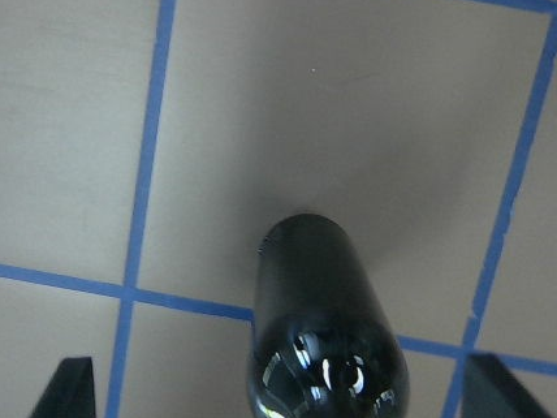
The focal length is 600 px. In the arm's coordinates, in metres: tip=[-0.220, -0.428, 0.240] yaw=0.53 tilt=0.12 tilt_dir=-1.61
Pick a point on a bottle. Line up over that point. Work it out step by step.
Bottle: pixel (322, 349)
Where the gripper would land: (268, 165)
Gap right in the image ≈ 0.021 m
Gap up in the image ≈ -0.045 m
Image right, in the arm's axes = (cos(yaw), sin(yaw)) = (cos(0.53), sin(0.53)) = (0.863, 0.506)
Image up, in the arm's axes = (-sin(yaw), cos(yaw)) = (-0.506, 0.863)
Move = gap right × image right + gap up × image up = 0.021 × (0.863, 0.506) + (-0.045) × (-0.506, 0.863) = (0.041, -0.028) m
Goal = tip + move = (-0.220, -0.428) + (0.041, -0.028) = (-0.179, -0.456) m
Length of the move = √(0.041² + (-0.028)²) = 0.050 m
Already lined up (within 0.02 m)? 0.050 ≥ 0.02, so no
